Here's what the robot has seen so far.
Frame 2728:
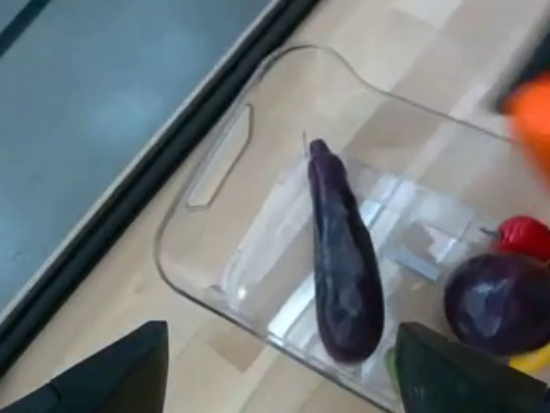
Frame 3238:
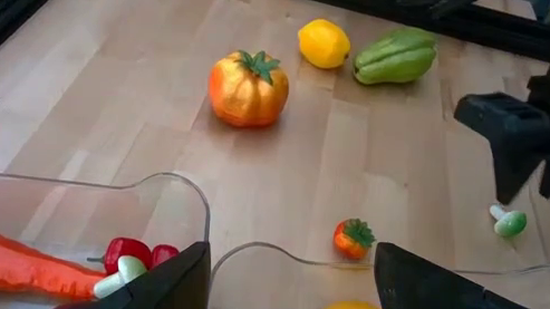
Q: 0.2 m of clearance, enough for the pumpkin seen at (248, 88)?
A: yes
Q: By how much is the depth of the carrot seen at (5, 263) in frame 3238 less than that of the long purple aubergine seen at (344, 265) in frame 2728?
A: 0.074 m
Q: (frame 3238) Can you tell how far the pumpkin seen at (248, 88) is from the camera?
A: around 0.342 m
